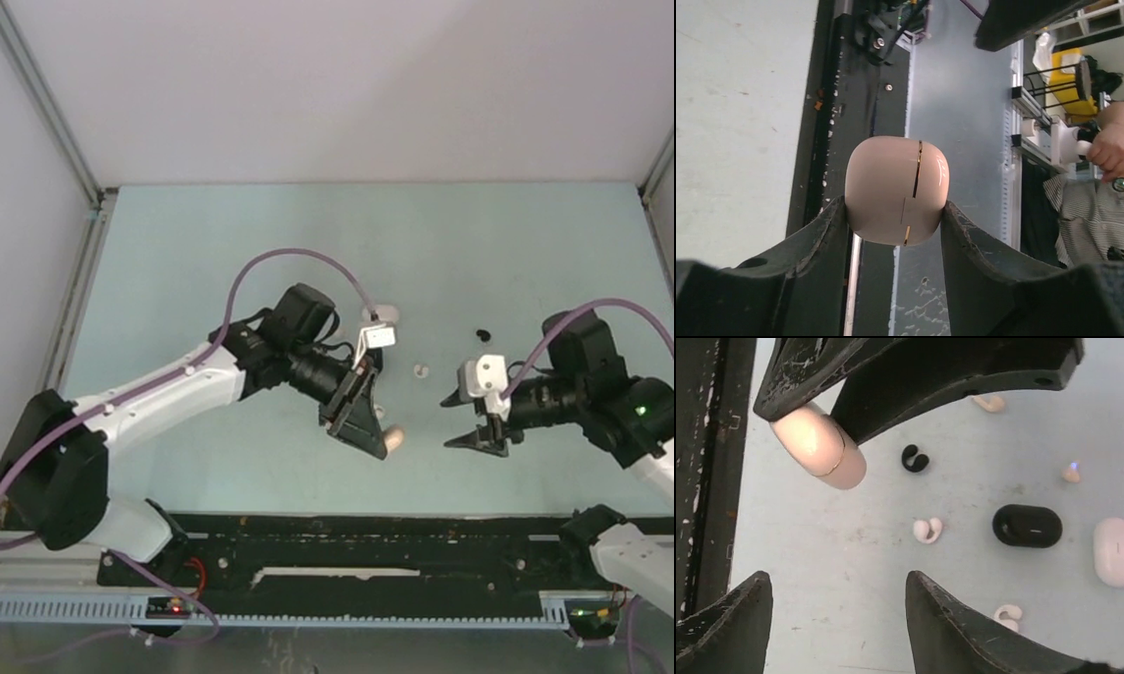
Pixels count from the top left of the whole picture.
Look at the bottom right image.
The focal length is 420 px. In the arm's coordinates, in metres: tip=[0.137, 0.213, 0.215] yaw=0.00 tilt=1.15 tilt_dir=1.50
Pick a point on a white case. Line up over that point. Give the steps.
White case: pixel (1117, 551)
Spot straight below the gripper: (797, 616)
Error right in the image ≈ 0.293 m
Error up in the image ≈ 0.058 m
Image right, in the arm's axes = (cos(yaw), sin(yaw)) = (cos(0.00), sin(0.00)) = (1.000, 0.000)
Image up, in the arm's axes = (-sin(yaw), cos(yaw)) = (0.000, 1.000)
Move = error right · image right + error up · image up = 0.293 · (1.000, 0.000) + 0.058 · (0.000, 1.000) = (0.293, 0.058) m
New position = tip + move = (0.137, 0.213) + (0.293, 0.058) = (0.430, 0.271) m
Length of the move = √(0.293² + 0.058²) = 0.299 m
Lined up before moving (within 0.02 m)? 0.299 ≥ 0.02, so no
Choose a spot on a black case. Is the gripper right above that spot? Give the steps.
Black case: pixel (1027, 525)
Spot straight below the gripper: (797, 616)
Error right in the image ≈ 0.202 m
Error up in the image ≈ 0.078 m
Image right, in the arm's axes = (cos(yaw), sin(yaw)) = (cos(0.00), sin(0.00)) = (1.000, 0.000)
Image up, in the arm's axes = (-sin(yaw), cos(yaw)) = (0.000, 1.000)
Move = error right · image right + error up · image up = 0.202 · (1.000, 0.000) + 0.078 · (0.000, 1.000) = (0.202, 0.078) m
New position = tip + move = (0.137, 0.213) + (0.202, 0.078) = (0.339, 0.291) m
Length of the move = √(0.202² + 0.078²) = 0.217 m
Lined up (within 0.02 m)? 0.217 ≥ 0.02, so no
